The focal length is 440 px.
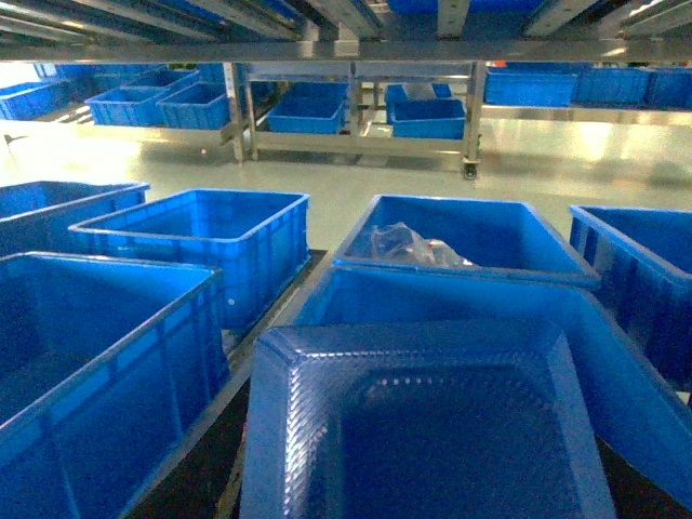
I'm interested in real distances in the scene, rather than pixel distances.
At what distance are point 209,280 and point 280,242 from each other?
0.345 m

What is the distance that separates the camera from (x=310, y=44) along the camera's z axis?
84.3cm

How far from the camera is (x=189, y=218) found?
3.503ft

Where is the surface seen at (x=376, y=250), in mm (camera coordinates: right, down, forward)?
(35, -34, 793)

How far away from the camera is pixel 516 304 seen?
555 mm

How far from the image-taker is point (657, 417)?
334 millimetres

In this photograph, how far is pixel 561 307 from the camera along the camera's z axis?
0.539 meters

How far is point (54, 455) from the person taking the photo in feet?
1.043

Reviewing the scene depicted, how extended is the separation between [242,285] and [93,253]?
10.34 inches

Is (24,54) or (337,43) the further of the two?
(24,54)

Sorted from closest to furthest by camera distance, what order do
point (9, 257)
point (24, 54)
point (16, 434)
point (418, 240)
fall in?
point (16, 434) < point (9, 257) < point (418, 240) < point (24, 54)

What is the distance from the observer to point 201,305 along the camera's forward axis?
516 millimetres

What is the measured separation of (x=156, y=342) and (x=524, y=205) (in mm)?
787

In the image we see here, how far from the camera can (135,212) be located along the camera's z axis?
0.881m

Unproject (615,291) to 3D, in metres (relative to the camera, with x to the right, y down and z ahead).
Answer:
(0.439, 0.038, 0.735)

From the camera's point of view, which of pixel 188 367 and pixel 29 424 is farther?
pixel 188 367

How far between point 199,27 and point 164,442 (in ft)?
2.349

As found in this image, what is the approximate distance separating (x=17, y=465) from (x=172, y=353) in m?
0.180

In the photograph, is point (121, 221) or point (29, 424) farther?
point (121, 221)

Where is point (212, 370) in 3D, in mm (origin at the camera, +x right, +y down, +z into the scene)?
(-185, 129, 553)

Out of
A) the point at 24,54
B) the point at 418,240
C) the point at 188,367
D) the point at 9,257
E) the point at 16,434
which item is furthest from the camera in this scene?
the point at 24,54

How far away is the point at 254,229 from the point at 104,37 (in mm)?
591

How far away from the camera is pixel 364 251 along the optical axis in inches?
28.99
